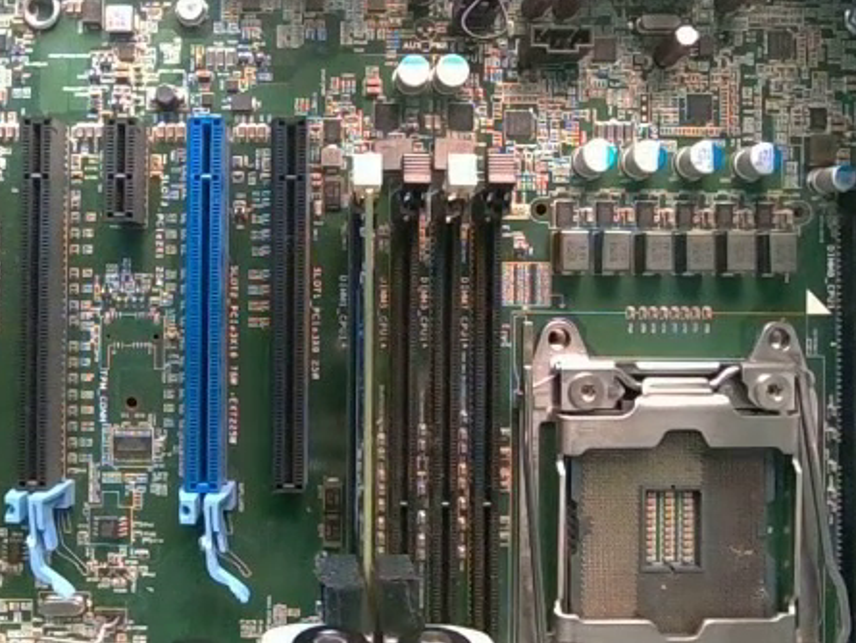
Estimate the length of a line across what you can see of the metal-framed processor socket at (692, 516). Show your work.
True size ≈ 7.4 cm
Edge pixels: (531, 520), (821, 513)
Size in the image = √((821 − 531)² + (520 − 513)²) = 290 px
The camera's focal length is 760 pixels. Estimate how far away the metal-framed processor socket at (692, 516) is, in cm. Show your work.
Depth = focal length × true size ÷ size in the image = 760 × 7.4 ÷ 290 = 19.4 cm
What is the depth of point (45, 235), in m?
0.18
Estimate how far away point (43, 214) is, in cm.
18.2
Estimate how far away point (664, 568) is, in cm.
18.8
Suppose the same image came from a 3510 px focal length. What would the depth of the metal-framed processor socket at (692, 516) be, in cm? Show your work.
Depth = focal length × true size ÷ size in the image = 3510 × 7.4 ÷ 290 = 89.6 cm
